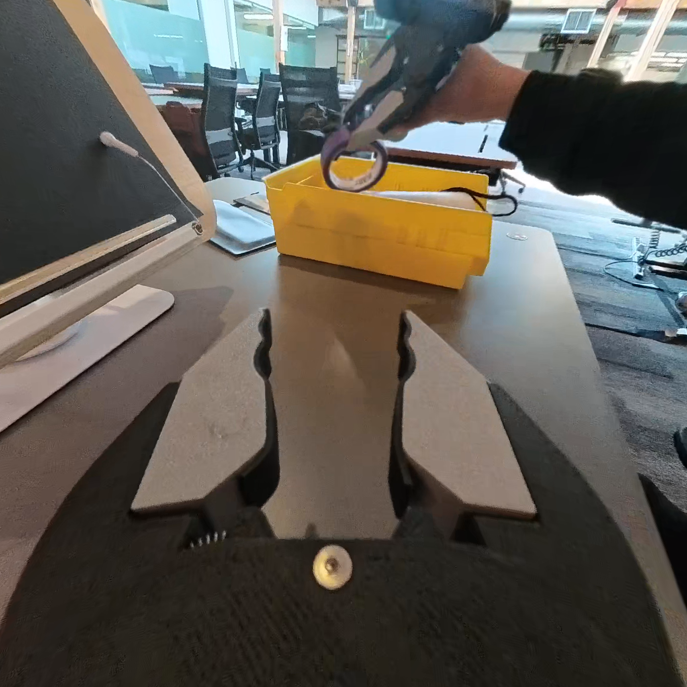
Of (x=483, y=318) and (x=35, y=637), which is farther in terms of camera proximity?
(x=483, y=318)

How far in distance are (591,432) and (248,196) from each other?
2.419ft

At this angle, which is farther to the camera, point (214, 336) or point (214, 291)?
point (214, 291)

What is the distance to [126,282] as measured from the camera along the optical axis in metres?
0.24

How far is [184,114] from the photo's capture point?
7.340 feet

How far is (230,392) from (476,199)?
516 millimetres

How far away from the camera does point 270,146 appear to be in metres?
3.68

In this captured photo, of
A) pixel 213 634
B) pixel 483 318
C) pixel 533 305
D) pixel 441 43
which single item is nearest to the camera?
pixel 213 634

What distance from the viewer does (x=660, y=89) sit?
0.29m

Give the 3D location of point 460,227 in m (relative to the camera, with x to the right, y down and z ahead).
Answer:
(0.130, -0.130, 0.362)

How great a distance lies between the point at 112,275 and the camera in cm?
22.9

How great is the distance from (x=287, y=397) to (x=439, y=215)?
0.842 ft

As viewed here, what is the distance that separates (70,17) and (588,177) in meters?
0.49

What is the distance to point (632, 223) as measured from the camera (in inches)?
131.15

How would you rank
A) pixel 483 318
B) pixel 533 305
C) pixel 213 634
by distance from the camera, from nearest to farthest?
pixel 213 634, pixel 483 318, pixel 533 305

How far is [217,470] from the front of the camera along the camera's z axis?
0.07 metres

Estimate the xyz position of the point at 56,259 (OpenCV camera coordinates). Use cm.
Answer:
(-18.8, -5.5, 20.7)

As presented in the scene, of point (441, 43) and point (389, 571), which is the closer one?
point (389, 571)

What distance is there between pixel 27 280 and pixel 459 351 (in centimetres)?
35.0

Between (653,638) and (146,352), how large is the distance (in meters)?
0.35

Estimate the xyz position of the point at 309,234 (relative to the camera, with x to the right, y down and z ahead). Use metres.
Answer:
(-0.046, -0.147, 0.431)

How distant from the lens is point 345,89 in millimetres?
4912

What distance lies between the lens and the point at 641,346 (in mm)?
1698
